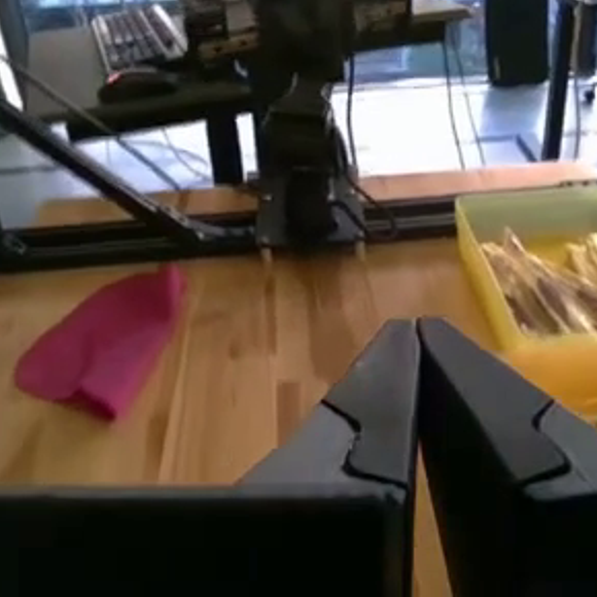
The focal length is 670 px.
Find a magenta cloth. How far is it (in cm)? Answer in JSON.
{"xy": [89, 361], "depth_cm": 60.2}
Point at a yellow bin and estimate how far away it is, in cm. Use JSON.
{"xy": [550, 215], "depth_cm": 74.9}
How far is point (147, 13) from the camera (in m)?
1.453
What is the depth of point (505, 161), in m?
2.982
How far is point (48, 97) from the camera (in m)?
1.002
